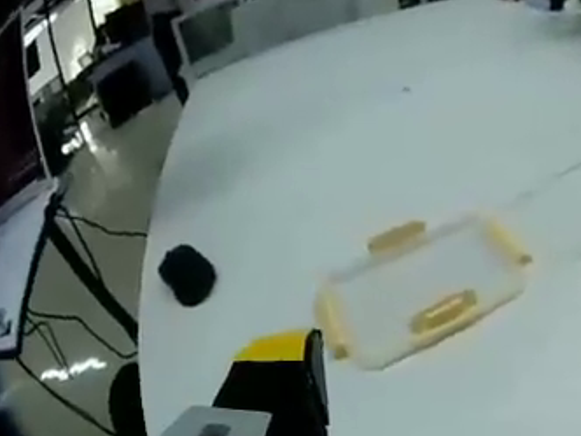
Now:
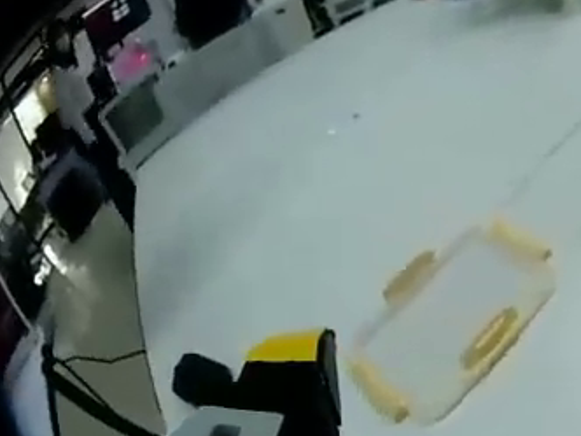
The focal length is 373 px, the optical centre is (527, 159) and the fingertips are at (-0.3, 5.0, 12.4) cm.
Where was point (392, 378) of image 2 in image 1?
[347, 321]
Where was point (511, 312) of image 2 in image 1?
[471, 296]
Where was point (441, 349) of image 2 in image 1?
[398, 310]
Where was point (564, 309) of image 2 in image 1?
[525, 311]
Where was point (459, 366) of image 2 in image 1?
[407, 329]
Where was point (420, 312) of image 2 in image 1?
[396, 274]
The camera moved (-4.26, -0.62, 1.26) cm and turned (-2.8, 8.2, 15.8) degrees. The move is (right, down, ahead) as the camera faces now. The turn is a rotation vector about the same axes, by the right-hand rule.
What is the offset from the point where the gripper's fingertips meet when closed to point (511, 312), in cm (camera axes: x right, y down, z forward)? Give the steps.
Match in image 1: (471, 296)
Lens distortion: small
Corrected for the turn = (471, 296) rotated by (2.8, -8.2, -15.8) degrees = (455, 296)
Disparity in x = 455 − 511 = -56 px
Pixels from centre = 455 − 527 = -72 px
Depth = (focal length × move right − pixels from centre × move ahead) / disparity = (373 × (-4.26) − (-72) × 1.26) / (-56) = (-1588.98 − (-90.72)) / (-56) = -1498.26 / (-56) = 26.8 cm
Right of the camera ≈ -1.2 cm
Down from the camera ≈ 11.8 cm
Offset = (right, down, depth) − fingertips = (-1.2, 11.8, 26.8) − (-0.3, 5.0, 12.4) = (-0.9, 6.8, 14.4) cm
Between the fingers? no
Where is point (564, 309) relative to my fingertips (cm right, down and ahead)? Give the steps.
Match in image 1: (525, 311)
Lens distortion: small
Corrected for the turn = (525, 311) rotated by (2.8, -8.2, -15.8) degrees = (511, 293)
Disparity in x = 511 − 564 = -53 px
Pixels from centre = 511 − 527 = -16 px
Depth = (focal length × move right − pixels from centre × move ahead) / disparity = (373 × (-4.26) − (-16) × 1.26) / (-53) = (-1588.98 − (-20.16)) / (-53) = -1568.82 / (-53) = 29.6 cm
Right of the camera ≈ 3.1 cm
Down from the camera ≈ 12.7 cm
Offset = (right, down, depth) − fingertips = (3.1, 12.7, 29.6) − (-0.3, 5.0, 12.4) = (3.4, 7.7, 17.2) cm
Between the fingers? no
